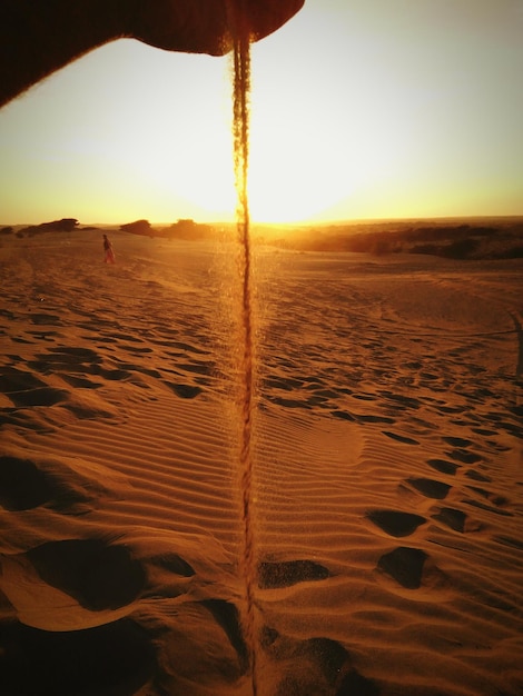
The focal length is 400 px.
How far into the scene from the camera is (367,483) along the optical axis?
313 cm

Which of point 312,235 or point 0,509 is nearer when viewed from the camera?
point 0,509

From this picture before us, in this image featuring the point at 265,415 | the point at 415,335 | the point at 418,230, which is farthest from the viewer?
the point at 418,230

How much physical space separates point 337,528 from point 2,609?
178 cm

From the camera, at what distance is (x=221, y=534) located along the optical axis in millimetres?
2297

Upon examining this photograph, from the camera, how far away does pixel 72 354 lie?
475 centimetres

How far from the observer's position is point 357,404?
4949 mm

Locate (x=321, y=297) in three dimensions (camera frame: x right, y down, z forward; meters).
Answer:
(2.12, -1.80, 14.15)

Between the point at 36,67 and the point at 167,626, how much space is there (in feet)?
6.51

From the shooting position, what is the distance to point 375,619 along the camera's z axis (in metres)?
1.88

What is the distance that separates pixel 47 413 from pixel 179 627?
216 centimetres

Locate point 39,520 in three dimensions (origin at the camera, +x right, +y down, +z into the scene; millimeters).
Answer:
(-1177, 918, 2111)

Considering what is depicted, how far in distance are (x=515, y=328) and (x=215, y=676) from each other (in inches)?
453

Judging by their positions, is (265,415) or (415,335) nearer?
(265,415)

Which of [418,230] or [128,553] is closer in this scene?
[128,553]

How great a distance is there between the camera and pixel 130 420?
343 cm

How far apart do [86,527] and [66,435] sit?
3.42 feet

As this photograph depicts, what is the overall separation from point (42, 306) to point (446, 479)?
724 cm

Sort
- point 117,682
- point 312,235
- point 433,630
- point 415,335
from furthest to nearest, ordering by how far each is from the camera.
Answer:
1. point 312,235
2. point 415,335
3. point 433,630
4. point 117,682

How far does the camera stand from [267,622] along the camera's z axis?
179 cm

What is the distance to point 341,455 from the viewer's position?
3.56 meters

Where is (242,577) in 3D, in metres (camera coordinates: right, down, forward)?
(-0.10, 1.16, 2.02)

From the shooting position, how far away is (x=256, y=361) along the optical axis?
6211 millimetres
